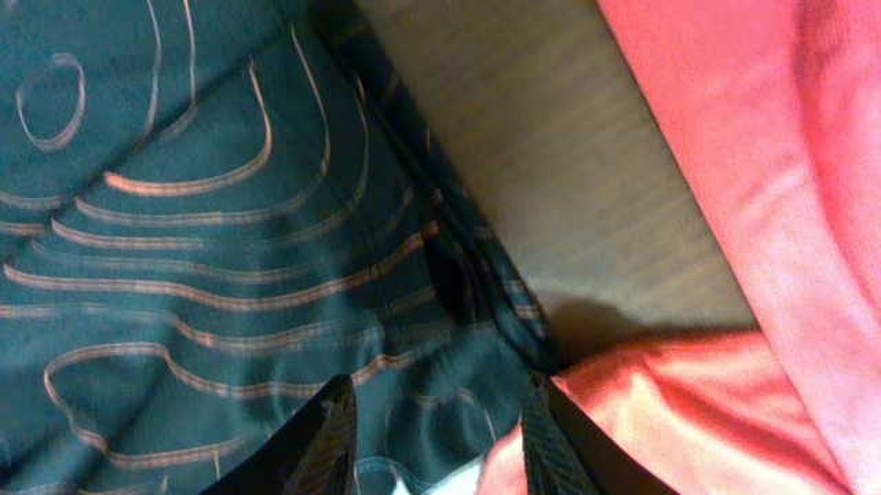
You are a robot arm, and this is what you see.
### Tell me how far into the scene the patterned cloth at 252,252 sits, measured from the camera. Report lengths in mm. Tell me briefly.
Maybe 126 mm.

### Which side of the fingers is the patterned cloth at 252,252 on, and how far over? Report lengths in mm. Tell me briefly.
From here, 52 mm to the left.

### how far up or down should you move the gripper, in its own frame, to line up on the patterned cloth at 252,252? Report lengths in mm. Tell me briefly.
Nudge it 17 mm up.

